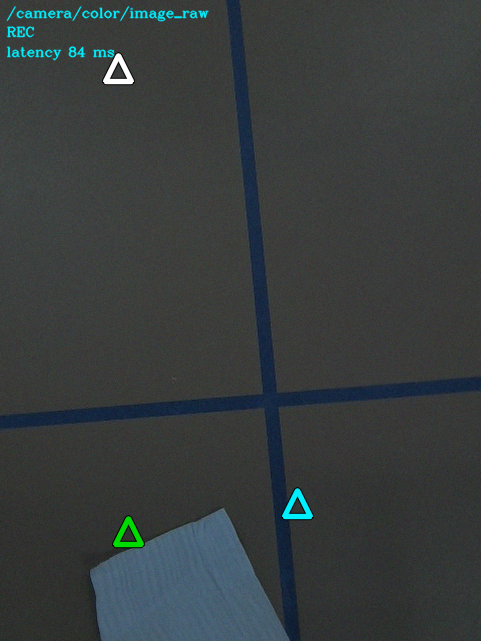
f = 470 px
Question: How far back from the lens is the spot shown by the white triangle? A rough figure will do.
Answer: Looks like 34 cm.

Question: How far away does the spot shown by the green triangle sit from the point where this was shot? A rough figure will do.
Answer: Somewhere near 32 cm.

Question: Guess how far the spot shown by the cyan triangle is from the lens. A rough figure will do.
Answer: Close to 32 cm.

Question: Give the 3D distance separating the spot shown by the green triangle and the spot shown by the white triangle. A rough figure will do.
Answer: It's about 33 cm.

